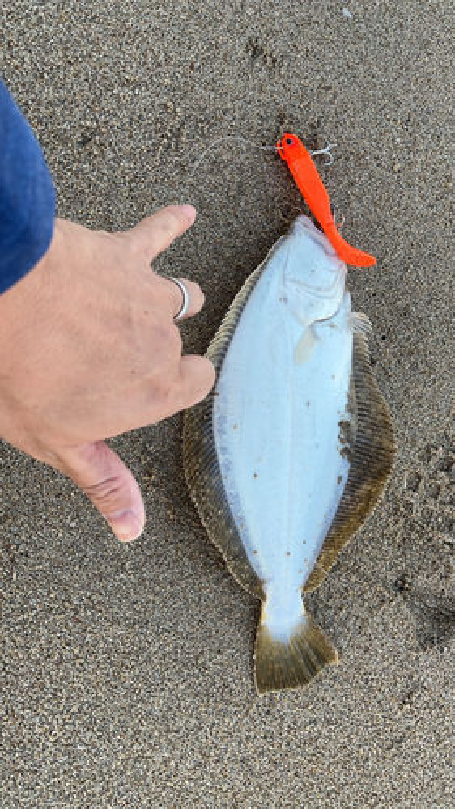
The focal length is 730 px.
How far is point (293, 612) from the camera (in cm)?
55.9
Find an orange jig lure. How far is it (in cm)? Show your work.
Position in the image: (318, 198)
Edge pixels: (284, 135), (357, 266)
Apparent size = √((357 − 284)² + (266 − 135)²) = 150 px
Real size ≈ 11.7 cm
Distance = focal length × real size ÷ apparent size = 730 × 11.7 ÷ 150 = 56.9 cm
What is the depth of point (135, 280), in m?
0.425
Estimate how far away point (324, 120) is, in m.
0.591
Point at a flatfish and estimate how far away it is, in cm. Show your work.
Position in the image: (290, 445)
Edge pixels: (277, 688), (300, 219)
Apparent size = √((300 − 277)² + (688 − 219)²) = 470 px
Real size ≈ 35.4 cm
Distance = focal length × real size ÷ apparent size = 730 × 35.4 ÷ 470 = 55.0 cm
